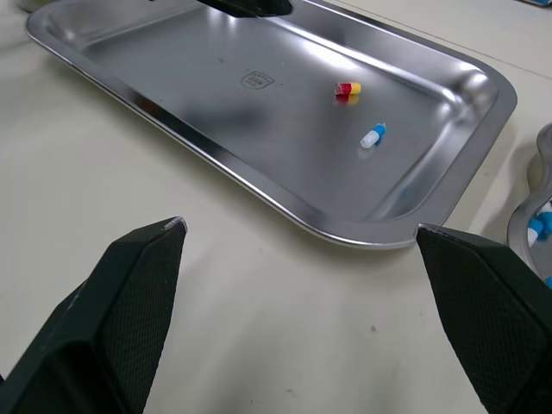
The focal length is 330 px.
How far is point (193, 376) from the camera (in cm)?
12.3
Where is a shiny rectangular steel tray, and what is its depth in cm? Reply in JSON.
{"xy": [238, 88], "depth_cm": 24.4}
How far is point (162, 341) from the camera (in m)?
0.081
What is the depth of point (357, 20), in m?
0.273
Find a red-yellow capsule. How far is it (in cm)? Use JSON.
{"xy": [354, 88], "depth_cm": 24.1}
